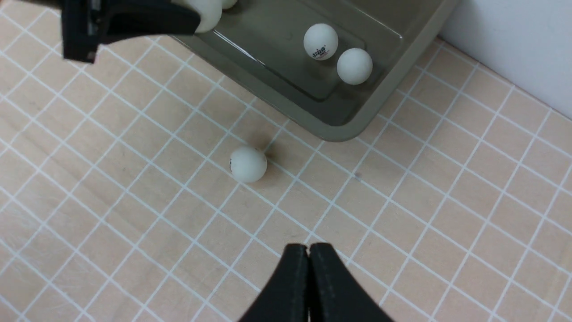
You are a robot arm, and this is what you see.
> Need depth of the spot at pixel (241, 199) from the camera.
approximately 44.0 centimetres
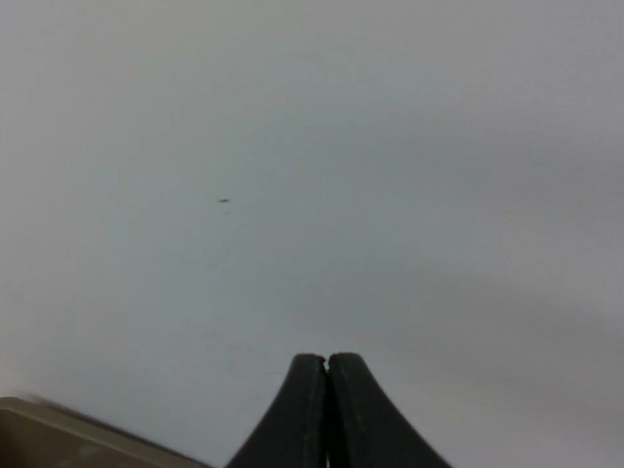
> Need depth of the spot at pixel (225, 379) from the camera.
approximately 43.7 centimetres
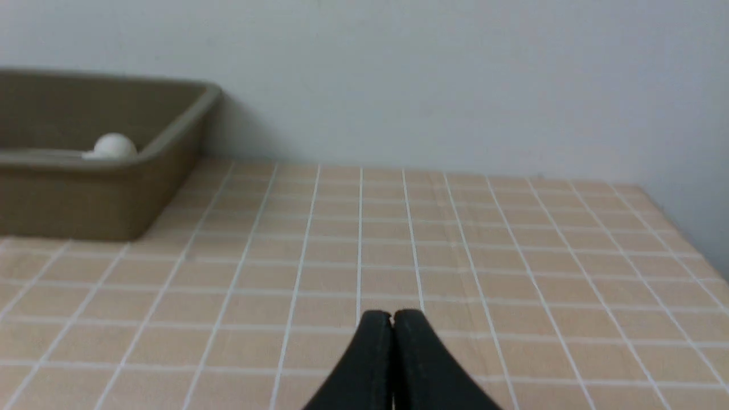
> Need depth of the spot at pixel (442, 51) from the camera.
approximately 53.7 centimetres
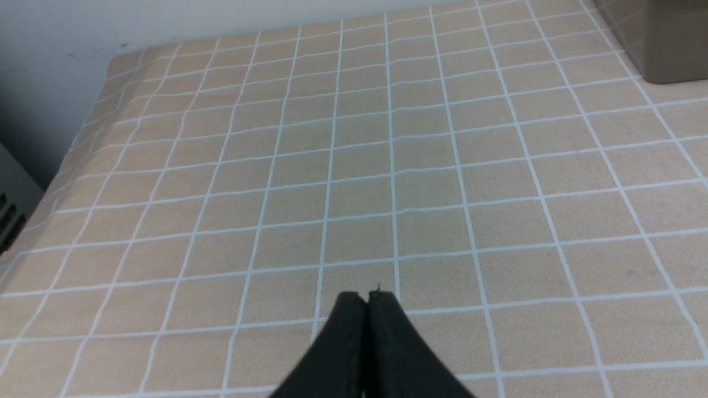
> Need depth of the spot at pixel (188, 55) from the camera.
approximately 56.1 centimetres
